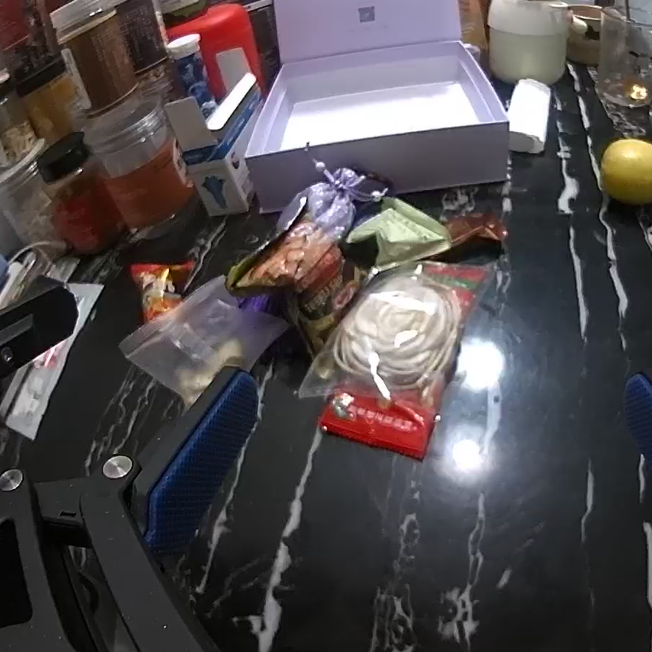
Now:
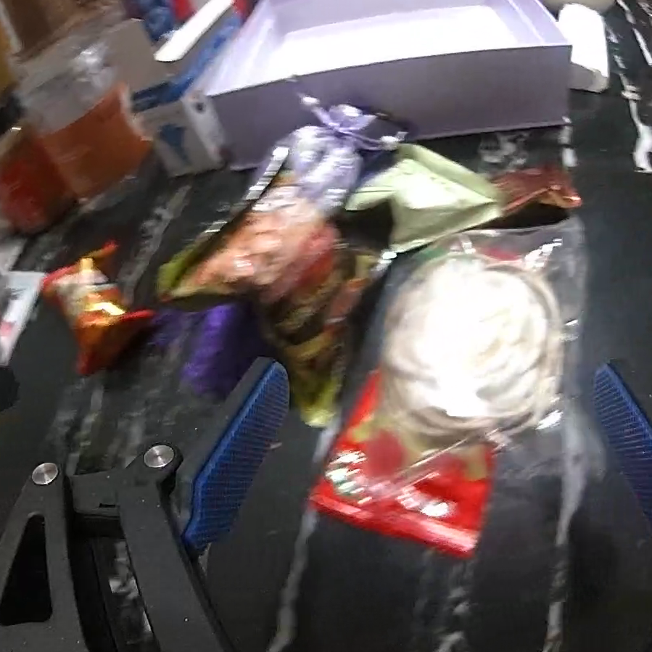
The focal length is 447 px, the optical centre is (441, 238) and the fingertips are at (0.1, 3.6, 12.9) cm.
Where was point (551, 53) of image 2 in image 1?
[494, 128]
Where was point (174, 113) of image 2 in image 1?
[217, 168]
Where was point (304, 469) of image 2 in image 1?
[315, 405]
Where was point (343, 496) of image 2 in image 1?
[341, 419]
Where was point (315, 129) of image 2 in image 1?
[324, 185]
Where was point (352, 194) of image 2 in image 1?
[349, 231]
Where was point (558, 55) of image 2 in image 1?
[500, 129]
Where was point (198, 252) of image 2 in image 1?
[252, 260]
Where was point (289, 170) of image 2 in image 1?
[307, 212]
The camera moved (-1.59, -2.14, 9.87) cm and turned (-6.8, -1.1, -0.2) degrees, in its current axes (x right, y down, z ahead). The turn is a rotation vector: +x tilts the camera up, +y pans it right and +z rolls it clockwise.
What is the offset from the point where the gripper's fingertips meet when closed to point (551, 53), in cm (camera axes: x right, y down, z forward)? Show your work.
In image 1: (494, 128)
Lens distortion: too large to triangulate
Estimated depth ~ 23.9 cm
Right of the camera ~ 6.4 cm
Down from the camera ~ -10.8 cm
Offset = (right, down, depth) - fingertips = (6.4, -10.8, 23.9) - (0.1, 3.6, 12.9) = (6.3, -14.4, 11.0) cm
Is that point where the fingertips would close? no
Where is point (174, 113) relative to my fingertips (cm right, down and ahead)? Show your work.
In image 1: (217, 168)
Lens distortion: too large to triangulate
Estimated depth ~ 23.5 cm
Right of the camera ~ -16.6 cm
Down from the camera ~ -7.8 cm
Offset = (right, down, depth) - fingertips = (-16.6, -7.8, 23.5) - (0.1, 3.6, 12.9) = (-16.7, -11.4, 10.6) cm
Is that point where the fingertips would close? no
